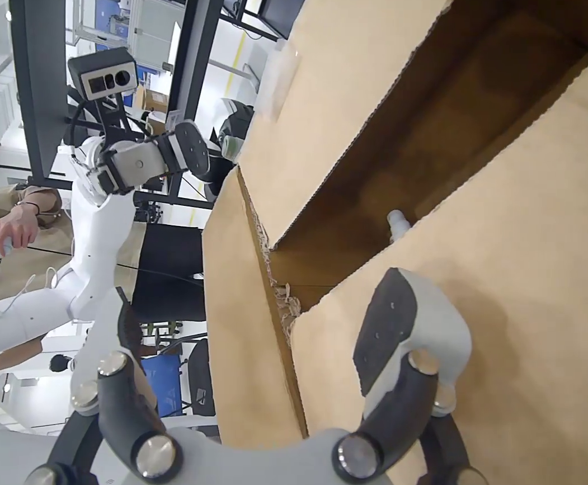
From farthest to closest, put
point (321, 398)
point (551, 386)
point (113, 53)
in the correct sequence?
point (113, 53)
point (321, 398)
point (551, 386)

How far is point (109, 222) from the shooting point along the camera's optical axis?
48.5 cm

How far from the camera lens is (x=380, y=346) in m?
0.08

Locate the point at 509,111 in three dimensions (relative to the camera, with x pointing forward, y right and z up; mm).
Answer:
(214, 167, 101)

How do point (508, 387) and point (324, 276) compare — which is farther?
point (324, 276)

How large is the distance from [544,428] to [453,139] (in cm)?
23.3

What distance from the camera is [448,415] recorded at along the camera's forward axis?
0.253 feet

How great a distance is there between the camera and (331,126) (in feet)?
0.55

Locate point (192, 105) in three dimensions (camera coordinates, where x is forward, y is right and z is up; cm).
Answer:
(59.0, -22.6, 30.2)

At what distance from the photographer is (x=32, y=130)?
507 millimetres

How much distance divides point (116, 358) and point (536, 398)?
0.13 m

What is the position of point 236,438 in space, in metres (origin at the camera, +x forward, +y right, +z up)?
(0.210, -0.048, -0.165)

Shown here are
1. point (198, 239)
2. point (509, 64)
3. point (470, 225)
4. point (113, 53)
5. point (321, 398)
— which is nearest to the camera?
point (470, 225)

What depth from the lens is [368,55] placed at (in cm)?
14.2

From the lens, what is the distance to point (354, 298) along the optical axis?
146mm

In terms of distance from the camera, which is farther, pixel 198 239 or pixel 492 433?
pixel 198 239

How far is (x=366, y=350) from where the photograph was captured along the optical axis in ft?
0.29

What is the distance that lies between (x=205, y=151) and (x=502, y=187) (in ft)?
0.91

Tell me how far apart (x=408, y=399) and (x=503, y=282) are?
61mm

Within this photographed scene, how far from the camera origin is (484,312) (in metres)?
0.10

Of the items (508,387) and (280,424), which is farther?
(280,424)

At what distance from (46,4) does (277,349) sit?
2.535 ft

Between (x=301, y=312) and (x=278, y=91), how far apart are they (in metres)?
0.17
